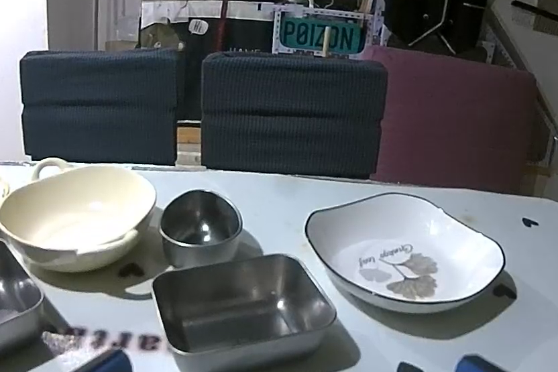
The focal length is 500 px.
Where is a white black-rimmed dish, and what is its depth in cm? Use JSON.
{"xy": [404, 250], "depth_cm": 52.6}
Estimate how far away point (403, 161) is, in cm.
194.4
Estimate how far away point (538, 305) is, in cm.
45.4
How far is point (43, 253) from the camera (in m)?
0.401
